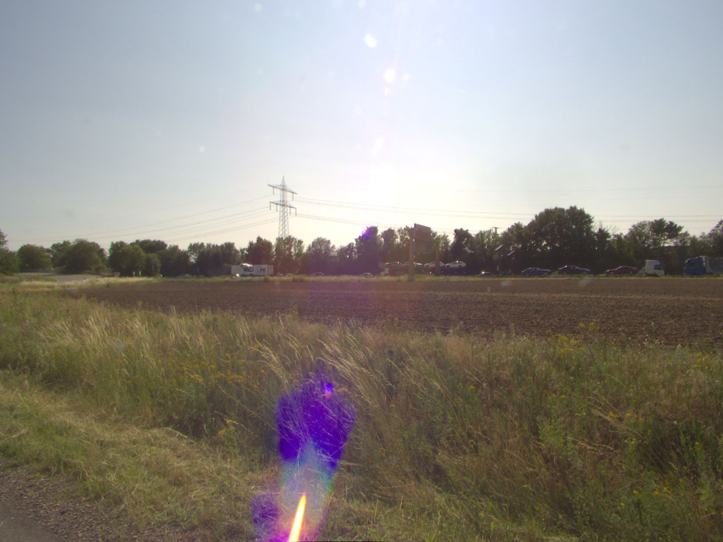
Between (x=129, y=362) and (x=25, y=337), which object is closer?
(x=129, y=362)

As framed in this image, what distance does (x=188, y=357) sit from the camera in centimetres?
690

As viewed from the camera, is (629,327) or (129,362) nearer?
(129,362)

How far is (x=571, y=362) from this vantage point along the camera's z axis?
5.59m

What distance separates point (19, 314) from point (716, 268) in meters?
98.9

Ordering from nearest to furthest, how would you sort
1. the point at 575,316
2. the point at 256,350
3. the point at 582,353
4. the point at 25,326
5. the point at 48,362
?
the point at 582,353 → the point at 256,350 → the point at 48,362 → the point at 25,326 → the point at 575,316

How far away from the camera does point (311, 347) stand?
6.95 meters

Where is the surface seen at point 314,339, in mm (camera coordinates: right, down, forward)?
(-767, 1079, 7213)

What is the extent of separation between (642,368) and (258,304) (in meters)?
13.8

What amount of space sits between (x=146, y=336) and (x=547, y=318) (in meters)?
9.52

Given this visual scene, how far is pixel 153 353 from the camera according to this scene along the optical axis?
648 cm

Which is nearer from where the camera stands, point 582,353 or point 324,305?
point 582,353

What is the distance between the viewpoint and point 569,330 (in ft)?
32.1

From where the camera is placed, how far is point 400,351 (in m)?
6.44

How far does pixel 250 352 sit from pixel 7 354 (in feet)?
18.1

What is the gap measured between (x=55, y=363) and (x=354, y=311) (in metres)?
8.07

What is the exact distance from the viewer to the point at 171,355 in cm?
728

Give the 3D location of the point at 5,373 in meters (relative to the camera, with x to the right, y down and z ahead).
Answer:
(-6.25, 1.73, 7.49)

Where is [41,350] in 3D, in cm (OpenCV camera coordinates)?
(-592, 142, 794)

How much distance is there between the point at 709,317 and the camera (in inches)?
458

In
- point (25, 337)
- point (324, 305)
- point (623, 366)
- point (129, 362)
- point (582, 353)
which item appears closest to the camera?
point (623, 366)

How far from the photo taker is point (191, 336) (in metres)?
7.00

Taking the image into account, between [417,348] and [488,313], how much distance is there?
710 cm
